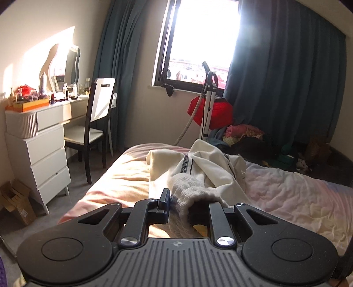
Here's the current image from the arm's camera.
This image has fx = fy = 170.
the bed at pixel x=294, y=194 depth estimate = 58 centimetres.
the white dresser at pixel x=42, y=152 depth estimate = 80 centimetres.
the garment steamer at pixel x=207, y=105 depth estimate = 117 centimetres.
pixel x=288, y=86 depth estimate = 134 centimetres.
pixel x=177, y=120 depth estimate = 180 centimetres.
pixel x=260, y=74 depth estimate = 135 centimetres.
